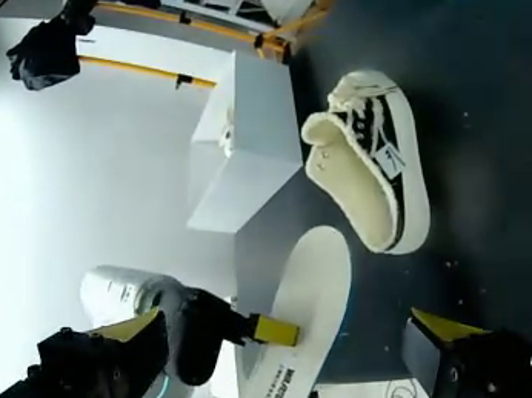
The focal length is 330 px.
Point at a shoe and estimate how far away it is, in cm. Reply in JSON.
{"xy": [371, 163], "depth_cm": 32.6}
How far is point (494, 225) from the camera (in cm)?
26.7
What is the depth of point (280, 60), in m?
2.233
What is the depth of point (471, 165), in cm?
29.8
